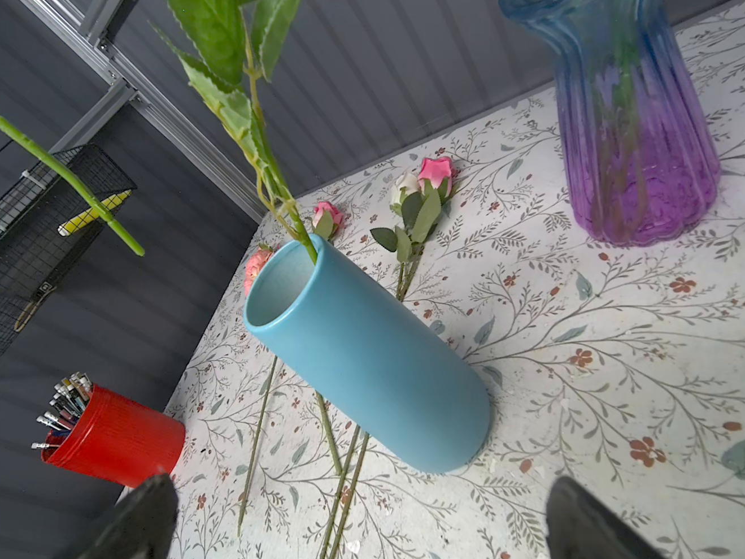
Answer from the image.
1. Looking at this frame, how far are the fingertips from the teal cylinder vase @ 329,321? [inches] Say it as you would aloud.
Five inches.
